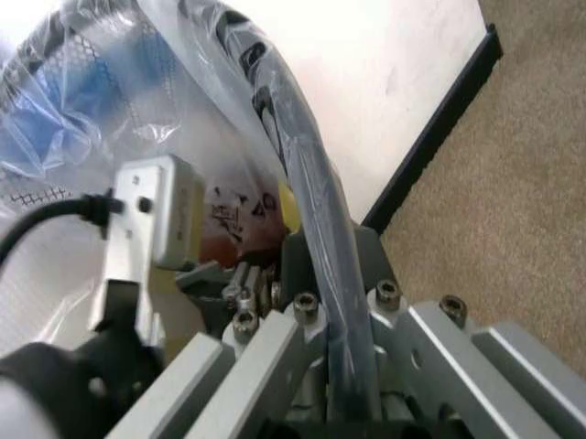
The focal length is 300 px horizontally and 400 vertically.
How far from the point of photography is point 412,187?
1.817 feet

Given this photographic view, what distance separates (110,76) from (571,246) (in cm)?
49.2

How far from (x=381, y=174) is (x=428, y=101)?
0.12 m

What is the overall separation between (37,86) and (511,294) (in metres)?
0.49

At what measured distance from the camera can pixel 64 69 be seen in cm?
12.9

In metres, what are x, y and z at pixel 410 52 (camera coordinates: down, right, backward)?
(-0.201, 0.189, -0.464)

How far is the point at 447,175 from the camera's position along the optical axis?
20.26 inches

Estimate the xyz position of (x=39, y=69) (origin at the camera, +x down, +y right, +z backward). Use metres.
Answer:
(-0.050, -0.109, -0.127)

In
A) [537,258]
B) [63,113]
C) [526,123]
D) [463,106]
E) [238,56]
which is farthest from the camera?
[463,106]

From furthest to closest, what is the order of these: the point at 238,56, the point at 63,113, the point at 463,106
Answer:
1. the point at 463,106
2. the point at 63,113
3. the point at 238,56

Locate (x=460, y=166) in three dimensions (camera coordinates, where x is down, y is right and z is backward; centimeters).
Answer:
(-7.1, 29.0, -50.4)

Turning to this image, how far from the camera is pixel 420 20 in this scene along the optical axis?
0.45 m

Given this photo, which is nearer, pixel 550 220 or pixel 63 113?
pixel 63 113

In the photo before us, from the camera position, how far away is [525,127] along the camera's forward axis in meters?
0.45

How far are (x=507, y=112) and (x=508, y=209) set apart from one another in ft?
0.44

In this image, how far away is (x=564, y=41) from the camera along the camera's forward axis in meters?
0.45

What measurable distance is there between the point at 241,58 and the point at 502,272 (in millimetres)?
443

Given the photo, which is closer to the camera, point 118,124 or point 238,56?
point 238,56

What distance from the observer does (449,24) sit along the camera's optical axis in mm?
472

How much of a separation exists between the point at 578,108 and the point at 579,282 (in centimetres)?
19.2

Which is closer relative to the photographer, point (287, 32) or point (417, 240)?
point (287, 32)

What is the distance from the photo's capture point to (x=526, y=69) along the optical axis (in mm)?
479

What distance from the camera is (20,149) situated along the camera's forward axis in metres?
0.15
